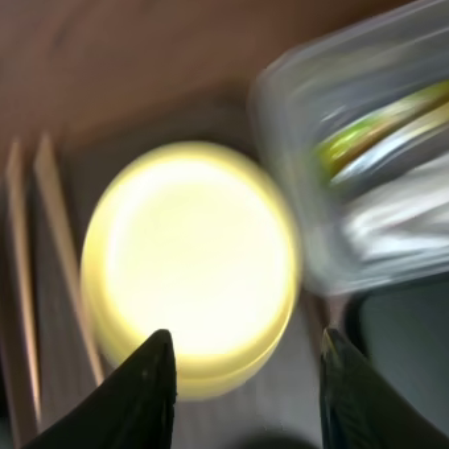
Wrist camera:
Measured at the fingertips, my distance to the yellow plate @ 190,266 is 10 inches.
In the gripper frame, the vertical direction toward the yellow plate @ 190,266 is down.
